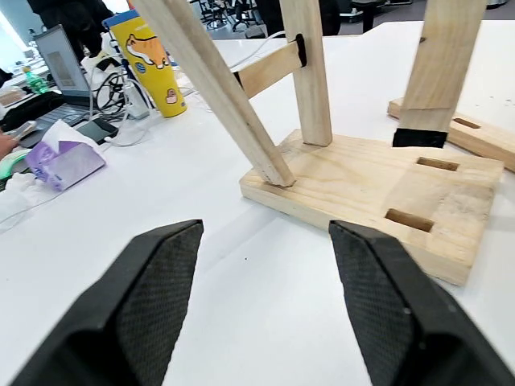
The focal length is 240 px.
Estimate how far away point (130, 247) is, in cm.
6.9
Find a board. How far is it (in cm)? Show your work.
Position in the image: (378, 188)
Opposite edges: (279, 144), (486, 226)
Span in pixels = √((486 - 279)² + (226 - 144)²) = 223 px
True span ≈ 23.2 cm
Distance from the camera = focal length · true span / span in pixels = 240 · 23.2 / 223 = 25.0 cm
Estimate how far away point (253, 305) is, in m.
0.209
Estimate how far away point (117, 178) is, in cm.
44.3
